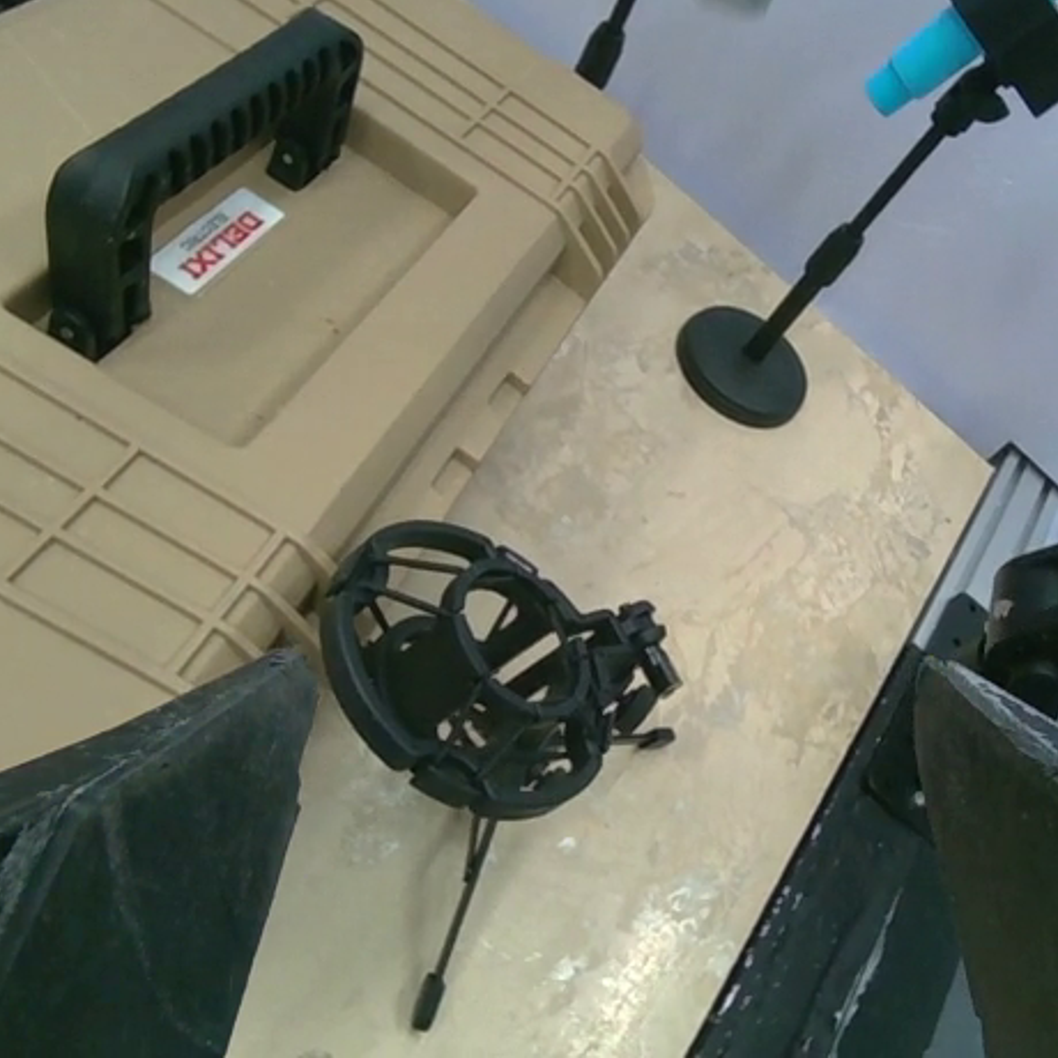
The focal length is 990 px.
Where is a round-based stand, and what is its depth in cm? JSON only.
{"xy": [750, 389], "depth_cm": 74.3}
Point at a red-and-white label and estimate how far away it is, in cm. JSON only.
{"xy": [235, 224], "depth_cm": 36.2}
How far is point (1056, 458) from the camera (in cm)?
86.4
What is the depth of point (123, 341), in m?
0.317
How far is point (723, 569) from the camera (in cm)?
65.8
